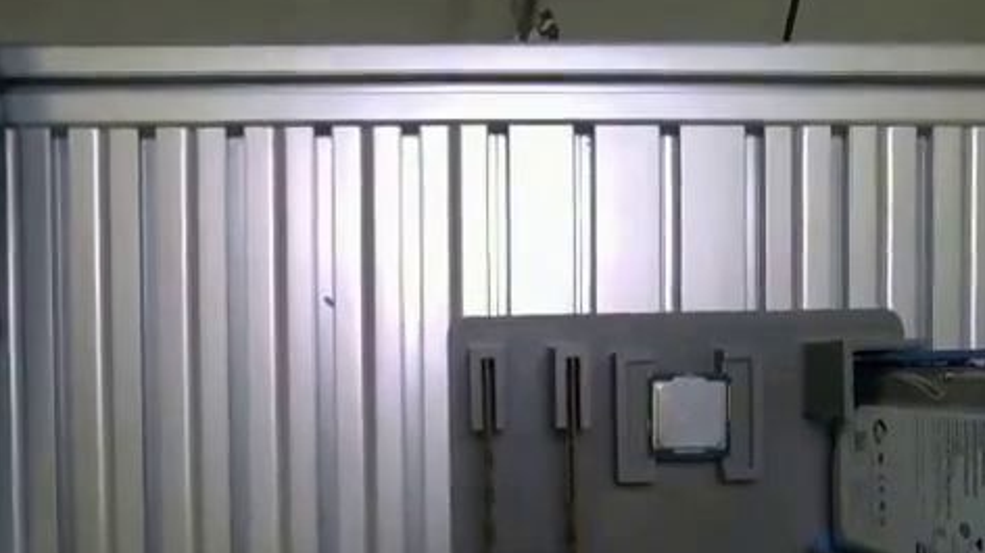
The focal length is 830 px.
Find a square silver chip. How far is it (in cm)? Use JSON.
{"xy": [687, 405], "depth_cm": 35.9}
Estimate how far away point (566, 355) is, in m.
0.348
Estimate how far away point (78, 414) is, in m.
0.371
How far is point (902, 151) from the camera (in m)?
0.377
